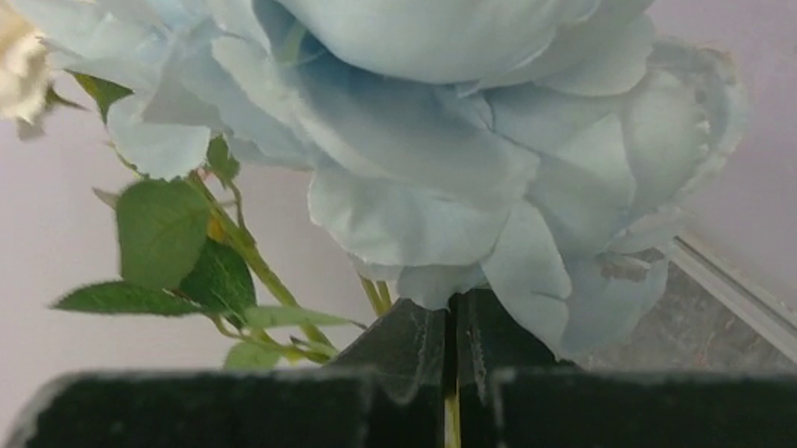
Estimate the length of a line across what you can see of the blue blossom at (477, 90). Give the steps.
Physical size: about 9.6 cm
Opposite edges: (133, 90), (739, 90)
Size in the image = 739 - 133 = 606 px
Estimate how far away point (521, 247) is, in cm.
8.6
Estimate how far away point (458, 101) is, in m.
0.083
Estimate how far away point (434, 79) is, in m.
0.076
